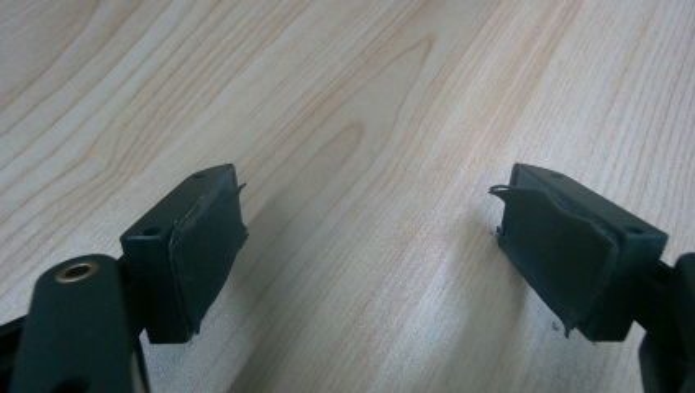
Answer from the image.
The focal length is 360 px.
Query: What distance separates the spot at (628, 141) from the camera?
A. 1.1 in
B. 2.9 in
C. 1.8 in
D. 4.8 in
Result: D
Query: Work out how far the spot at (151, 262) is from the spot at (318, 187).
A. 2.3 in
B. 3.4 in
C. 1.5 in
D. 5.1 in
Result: A
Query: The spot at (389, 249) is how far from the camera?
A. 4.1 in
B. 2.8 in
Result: A
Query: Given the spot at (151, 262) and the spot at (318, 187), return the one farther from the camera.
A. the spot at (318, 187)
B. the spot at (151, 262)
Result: A
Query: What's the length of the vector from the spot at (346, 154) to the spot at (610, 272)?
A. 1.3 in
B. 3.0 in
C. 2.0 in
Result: B
